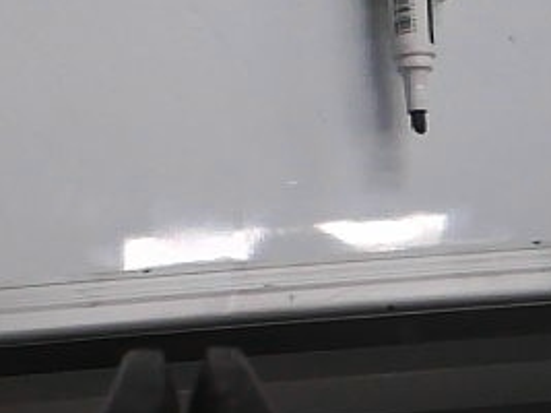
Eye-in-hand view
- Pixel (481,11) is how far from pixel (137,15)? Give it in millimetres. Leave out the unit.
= 125
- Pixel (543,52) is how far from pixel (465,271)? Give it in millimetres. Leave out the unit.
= 86
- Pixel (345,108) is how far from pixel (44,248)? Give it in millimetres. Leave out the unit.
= 116
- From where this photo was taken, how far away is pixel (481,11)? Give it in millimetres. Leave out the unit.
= 374
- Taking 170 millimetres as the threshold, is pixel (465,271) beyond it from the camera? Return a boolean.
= True
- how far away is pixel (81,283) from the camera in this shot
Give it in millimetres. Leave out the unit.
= 335
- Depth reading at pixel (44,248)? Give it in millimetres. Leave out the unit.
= 335
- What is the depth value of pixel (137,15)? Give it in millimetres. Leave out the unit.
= 348
